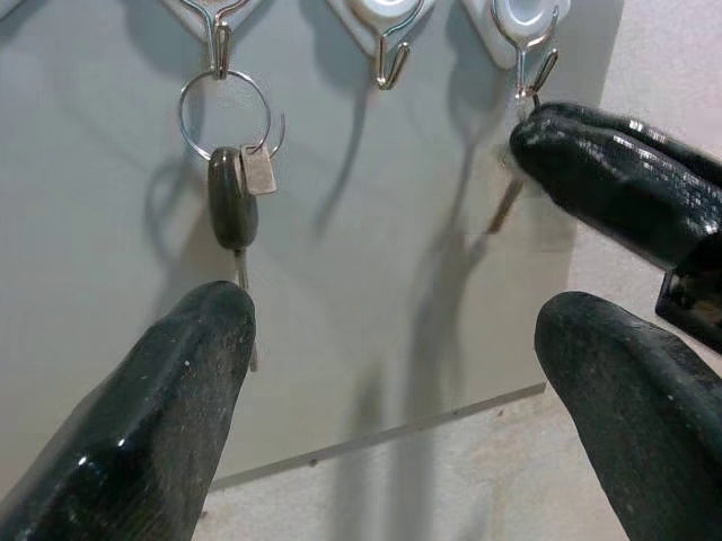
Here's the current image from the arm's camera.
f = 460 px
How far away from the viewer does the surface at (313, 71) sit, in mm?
162 mm
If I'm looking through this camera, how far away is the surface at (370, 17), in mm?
163 mm
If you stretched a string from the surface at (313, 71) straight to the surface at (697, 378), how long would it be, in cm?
15 cm
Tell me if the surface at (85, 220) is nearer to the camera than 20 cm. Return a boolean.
true
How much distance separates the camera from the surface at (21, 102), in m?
0.13 m
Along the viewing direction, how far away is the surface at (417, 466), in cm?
25 cm
